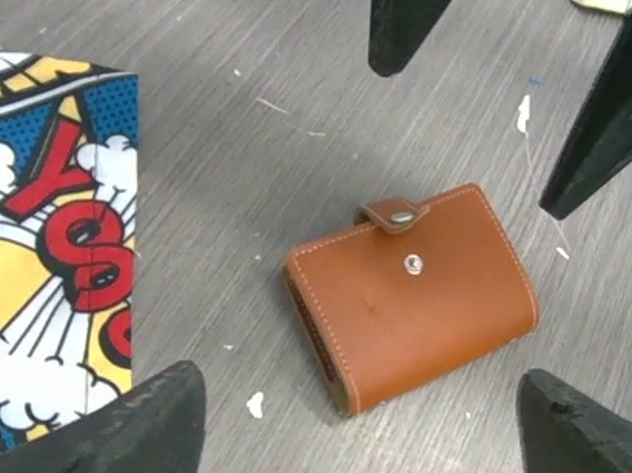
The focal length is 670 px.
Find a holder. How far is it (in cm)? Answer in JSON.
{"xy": [416, 295], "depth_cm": 28.8}
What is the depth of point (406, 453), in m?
0.289
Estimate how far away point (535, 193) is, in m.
0.369
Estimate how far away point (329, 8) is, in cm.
37.3
